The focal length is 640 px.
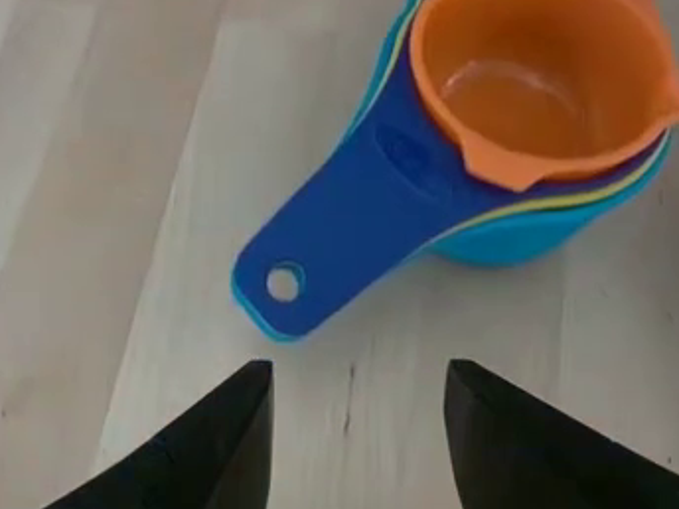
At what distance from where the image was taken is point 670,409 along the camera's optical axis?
213 mm

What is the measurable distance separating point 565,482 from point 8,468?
0.176 meters

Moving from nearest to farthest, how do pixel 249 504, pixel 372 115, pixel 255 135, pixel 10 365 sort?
pixel 249 504 < pixel 372 115 < pixel 10 365 < pixel 255 135

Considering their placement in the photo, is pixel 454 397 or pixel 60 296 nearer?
pixel 454 397

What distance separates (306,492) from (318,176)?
0.314ft

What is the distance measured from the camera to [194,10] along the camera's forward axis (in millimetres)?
257

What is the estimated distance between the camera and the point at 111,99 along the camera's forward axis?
23.8 cm

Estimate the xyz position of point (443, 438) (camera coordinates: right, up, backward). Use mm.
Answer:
(32, -58, -202)

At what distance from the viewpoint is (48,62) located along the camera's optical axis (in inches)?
9.52

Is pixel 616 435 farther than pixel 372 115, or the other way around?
pixel 616 435

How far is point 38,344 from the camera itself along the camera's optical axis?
20.0 cm

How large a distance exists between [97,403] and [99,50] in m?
0.138

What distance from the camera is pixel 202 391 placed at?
0.656 feet

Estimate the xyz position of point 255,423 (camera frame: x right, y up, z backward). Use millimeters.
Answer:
(-11, -22, -82)

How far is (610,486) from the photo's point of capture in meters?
0.065

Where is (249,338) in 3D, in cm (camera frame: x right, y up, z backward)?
(-3.0, -2.8, -20.8)

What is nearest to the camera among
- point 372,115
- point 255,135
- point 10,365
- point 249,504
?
point 249,504

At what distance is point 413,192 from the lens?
165 millimetres

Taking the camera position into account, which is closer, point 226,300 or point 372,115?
point 372,115

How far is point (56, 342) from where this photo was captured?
201mm

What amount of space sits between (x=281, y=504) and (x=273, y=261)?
78 millimetres

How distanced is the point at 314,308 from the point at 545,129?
102 millimetres

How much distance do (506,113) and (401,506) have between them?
0.128 meters
